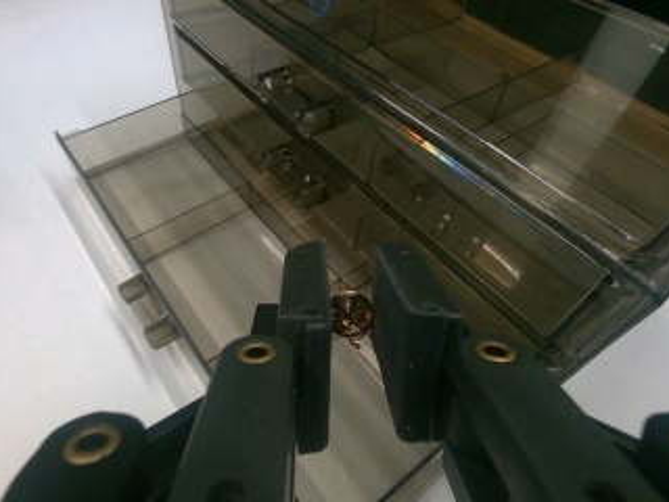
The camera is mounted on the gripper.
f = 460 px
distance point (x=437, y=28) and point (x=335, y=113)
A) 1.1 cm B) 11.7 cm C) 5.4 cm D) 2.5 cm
B
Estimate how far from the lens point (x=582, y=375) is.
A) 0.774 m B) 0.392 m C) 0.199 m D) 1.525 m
C
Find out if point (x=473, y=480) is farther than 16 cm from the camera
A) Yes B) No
B
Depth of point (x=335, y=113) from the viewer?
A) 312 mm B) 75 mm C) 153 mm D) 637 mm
C
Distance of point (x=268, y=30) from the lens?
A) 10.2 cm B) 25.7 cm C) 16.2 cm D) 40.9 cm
C
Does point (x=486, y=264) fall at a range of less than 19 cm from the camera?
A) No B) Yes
B
